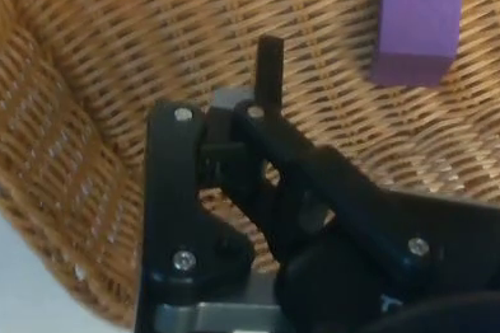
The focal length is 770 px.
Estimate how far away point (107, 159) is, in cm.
34.9
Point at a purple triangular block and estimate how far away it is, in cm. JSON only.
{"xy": [417, 13], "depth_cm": 29.2}
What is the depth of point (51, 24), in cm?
31.6
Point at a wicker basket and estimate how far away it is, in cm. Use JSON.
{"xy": [42, 118], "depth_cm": 31.9}
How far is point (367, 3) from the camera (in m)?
0.313
